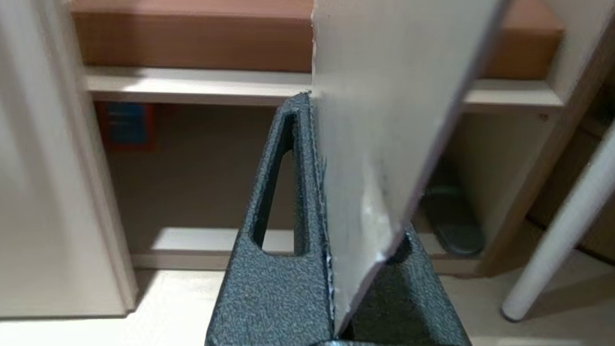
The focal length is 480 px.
From the camera's viewpoint, is pixel (120, 187) closer in than pixel (517, 25)?
[a] Yes
[b] No
=> b
Which has the lower depth value, pixel (593, 5) or pixel (133, 112)?
[a] pixel (593, 5)
[b] pixel (133, 112)
=> a
Can you tell how far pixel (129, 159) is from the camera?
[a] 49.8cm
[b] 101.5cm
=> b
Depth estimate for pixel (104, 145), please.
[a] 100.9cm
[b] 62.8cm
=> a
So how far is pixel (129, 159) from pixel (41, 112)?
[a] 99.0cm
[b] 48.9cm
=> b
